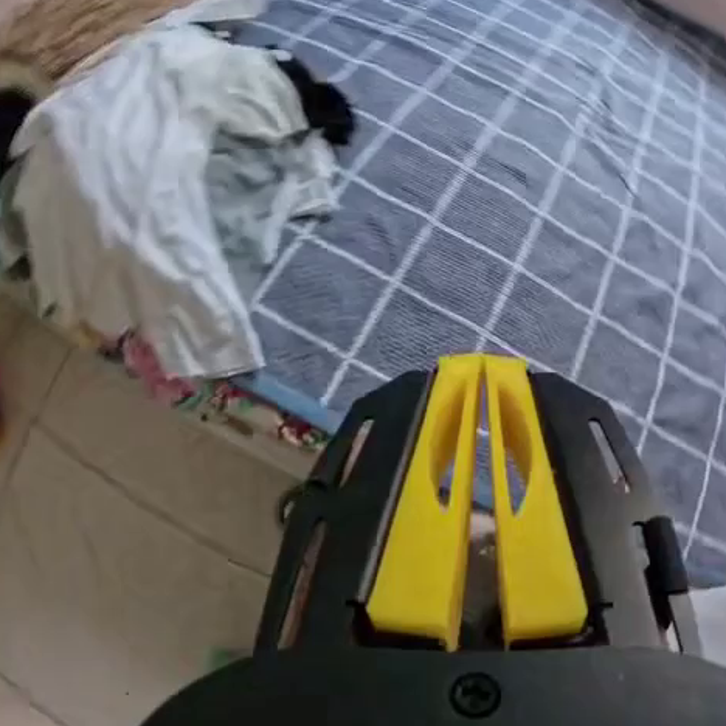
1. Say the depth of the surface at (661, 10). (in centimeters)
Its depth is about 124.6 cm.
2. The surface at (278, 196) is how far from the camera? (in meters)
It's roughly 0.803 m from the lens.
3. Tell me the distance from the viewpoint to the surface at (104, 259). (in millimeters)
Around 643 mm.
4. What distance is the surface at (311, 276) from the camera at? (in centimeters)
78.7 cm.
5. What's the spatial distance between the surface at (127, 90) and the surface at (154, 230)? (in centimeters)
Approximately 28.8 cm.
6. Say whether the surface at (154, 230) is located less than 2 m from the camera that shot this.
Yes
